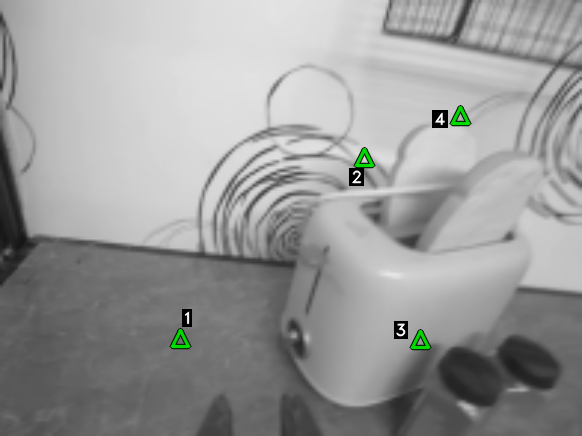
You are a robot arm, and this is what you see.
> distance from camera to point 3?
around 304 mm
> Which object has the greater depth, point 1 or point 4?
point 4
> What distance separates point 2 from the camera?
around 486 mm
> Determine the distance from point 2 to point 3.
around 254 mm
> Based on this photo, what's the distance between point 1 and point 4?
around 444 mm
